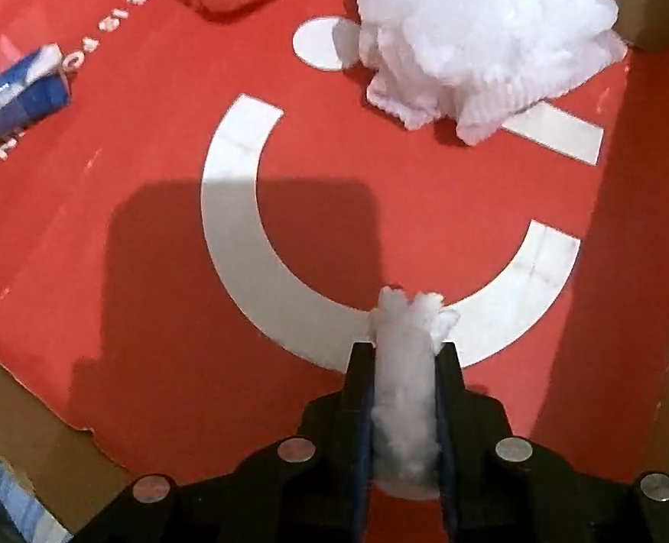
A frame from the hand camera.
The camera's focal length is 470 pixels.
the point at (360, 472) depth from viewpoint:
8.0 cm
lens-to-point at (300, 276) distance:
15.1 cm
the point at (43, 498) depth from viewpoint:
9.4 cm
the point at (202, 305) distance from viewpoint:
14.9 cm
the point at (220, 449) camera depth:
13.4 cm
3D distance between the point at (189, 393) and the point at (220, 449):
2.0 cm
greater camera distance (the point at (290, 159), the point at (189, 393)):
The point at (290, 159)
